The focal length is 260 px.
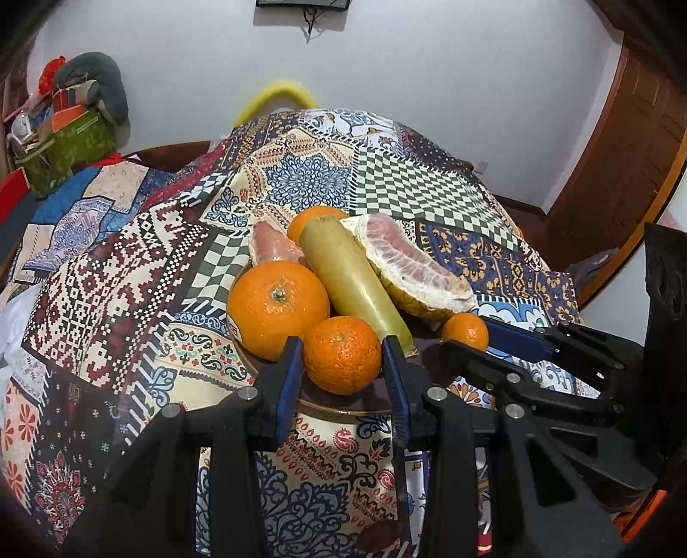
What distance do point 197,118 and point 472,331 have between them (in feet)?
4.76

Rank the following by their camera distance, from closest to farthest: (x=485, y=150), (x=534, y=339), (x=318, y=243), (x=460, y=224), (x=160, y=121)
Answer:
1. (x=534, y=339)
2. (x=318, y=243)
3. (x=460, y=224)
4. (x=160, y=121)
5. (x=485, y=150)

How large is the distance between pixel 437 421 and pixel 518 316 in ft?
0.71

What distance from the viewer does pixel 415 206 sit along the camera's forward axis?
1.098ft

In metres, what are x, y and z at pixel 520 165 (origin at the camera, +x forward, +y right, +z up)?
(1.446, 1.250, 0.792)

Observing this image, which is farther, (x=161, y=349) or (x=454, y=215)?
(x=454, y=215)

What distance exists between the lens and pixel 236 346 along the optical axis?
0.15 meters

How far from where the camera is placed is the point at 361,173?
374 millimetres

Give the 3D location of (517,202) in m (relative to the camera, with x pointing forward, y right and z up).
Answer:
(1.714, 1.371, 0.590)

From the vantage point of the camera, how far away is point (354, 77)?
99.8 cm

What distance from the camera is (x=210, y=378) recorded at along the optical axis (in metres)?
0.14

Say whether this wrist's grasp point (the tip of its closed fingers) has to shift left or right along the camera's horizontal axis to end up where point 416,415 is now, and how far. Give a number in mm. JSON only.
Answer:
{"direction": "right", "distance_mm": 22}

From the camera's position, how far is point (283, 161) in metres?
0.34

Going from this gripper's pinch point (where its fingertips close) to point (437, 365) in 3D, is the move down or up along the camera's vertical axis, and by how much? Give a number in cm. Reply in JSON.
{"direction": "down", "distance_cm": 2.6}

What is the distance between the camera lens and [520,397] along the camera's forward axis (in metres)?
0.08

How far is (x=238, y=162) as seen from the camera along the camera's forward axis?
38.3 centimetres

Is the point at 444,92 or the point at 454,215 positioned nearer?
the point at 454,215

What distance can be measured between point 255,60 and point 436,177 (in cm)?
107.2

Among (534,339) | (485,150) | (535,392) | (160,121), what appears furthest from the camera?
(485,150)

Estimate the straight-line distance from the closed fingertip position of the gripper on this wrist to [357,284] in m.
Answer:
0.04

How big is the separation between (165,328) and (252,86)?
126.5 centimetres

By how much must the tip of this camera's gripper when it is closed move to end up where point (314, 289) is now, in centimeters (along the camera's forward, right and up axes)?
(2.4, -1.7, 2.7)

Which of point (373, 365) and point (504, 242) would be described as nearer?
point (373, 365)

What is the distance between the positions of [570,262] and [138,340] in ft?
6.91

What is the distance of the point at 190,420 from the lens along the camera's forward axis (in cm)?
6.0

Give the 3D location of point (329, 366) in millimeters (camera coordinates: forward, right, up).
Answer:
(105, -6, -37)

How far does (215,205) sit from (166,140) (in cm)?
129.8
